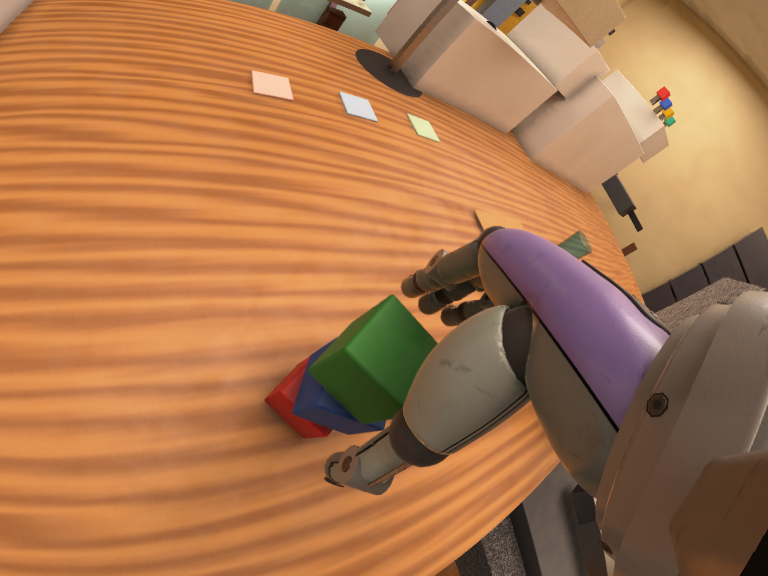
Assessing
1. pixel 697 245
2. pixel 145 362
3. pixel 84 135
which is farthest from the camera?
pixel 697 245

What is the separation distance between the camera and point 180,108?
11.72 inches

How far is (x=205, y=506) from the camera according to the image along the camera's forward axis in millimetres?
176

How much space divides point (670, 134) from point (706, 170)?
1.465 feet

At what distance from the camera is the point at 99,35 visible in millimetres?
255

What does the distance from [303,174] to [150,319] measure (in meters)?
0.231

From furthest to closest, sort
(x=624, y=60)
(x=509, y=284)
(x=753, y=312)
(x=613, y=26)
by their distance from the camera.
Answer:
(x=624, y=60) > (x=613, y=26) > (x=509, y=284) > (x=753, y=312)

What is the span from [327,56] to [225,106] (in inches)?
11.94

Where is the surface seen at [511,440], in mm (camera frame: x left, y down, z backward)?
(-159, 190, -369)

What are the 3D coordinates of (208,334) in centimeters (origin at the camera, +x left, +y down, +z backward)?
(13.5, 3.6, -23.3)

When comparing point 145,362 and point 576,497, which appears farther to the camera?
point 576,497

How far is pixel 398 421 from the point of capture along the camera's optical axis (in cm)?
10.2

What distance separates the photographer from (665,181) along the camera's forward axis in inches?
80.76

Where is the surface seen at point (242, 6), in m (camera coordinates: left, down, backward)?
(0.284, -0.566, -0.466)

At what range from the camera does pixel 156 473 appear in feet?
0.548

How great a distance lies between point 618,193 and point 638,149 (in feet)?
3.235

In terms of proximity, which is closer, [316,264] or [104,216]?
[104,216]

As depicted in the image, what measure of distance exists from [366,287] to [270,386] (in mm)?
144

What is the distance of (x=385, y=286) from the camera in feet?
1.179

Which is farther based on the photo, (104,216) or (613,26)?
(613,26)

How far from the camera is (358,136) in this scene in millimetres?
456

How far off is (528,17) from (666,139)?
924mm

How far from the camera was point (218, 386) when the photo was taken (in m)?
0.221
